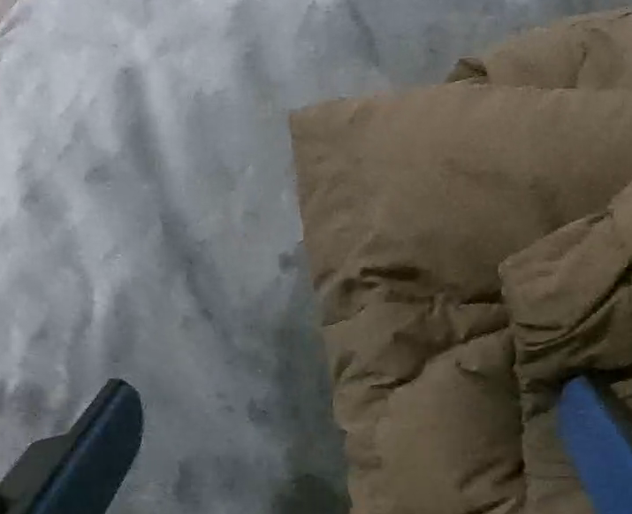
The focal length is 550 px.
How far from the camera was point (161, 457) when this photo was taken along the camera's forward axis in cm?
13.9

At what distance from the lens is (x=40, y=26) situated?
0.397 m

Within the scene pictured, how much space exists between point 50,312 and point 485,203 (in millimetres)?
151

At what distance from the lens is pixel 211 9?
11.90 inches

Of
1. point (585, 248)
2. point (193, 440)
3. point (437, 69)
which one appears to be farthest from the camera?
point (437, 69)

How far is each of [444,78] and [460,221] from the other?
10.8cm

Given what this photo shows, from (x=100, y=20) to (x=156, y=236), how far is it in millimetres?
247

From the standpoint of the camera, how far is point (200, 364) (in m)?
0.156

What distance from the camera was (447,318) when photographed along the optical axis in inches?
5.33

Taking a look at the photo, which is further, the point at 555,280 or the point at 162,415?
the point at 162,415

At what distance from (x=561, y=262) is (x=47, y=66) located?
1.153 ft

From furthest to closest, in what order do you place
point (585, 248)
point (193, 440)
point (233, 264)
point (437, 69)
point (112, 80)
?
1. point (112, 80)
2. point (437, 69)
3. point (233, 264)
4. point (193, 440)
5. point (585, 248)

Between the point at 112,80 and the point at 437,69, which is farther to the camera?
the point at 112,80

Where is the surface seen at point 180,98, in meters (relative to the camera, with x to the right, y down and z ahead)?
(-0.065, -0.075, 0.247)

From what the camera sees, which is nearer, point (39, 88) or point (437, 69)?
point (437, 69)

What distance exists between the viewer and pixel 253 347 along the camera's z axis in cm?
15.6

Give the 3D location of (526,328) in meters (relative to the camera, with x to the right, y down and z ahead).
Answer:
(0.043, 0.015, 0.106)

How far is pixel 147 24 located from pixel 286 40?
0.118 m

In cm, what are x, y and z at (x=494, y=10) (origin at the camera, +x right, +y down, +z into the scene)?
(8.9, -12.4, 24.3)

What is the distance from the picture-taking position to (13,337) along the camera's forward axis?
6.99 inches

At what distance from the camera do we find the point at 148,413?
5.83 inches

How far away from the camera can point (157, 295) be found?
17.5cm

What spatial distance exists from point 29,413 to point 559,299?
159mm
